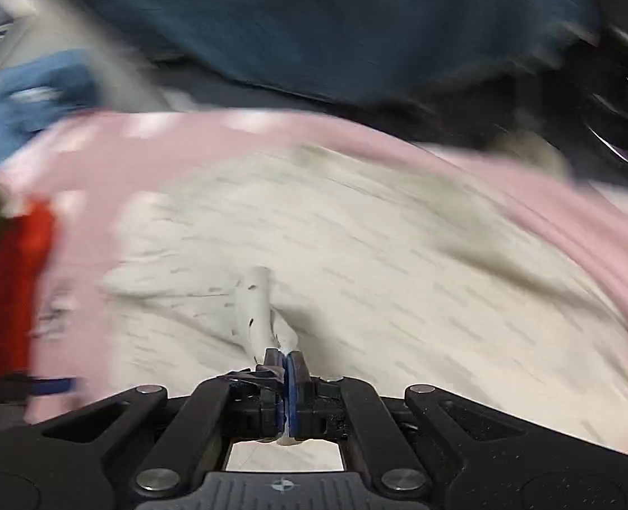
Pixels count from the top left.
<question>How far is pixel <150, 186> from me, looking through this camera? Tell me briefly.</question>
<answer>It's about 0.460 metres away.</answer>
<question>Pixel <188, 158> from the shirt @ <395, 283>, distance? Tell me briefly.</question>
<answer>About 0.286 metres apart.</answer>
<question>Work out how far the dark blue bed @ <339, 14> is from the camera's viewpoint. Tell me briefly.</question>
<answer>It's 0.665 metres away.</answer>
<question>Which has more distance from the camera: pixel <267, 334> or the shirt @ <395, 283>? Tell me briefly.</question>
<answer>I think the shirt @ <395, 283>.</answer>
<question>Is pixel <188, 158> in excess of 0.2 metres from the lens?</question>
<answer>Yes.</answer>
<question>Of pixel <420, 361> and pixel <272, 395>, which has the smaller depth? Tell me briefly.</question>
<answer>Pixel <272, 395> is in front.</answer>
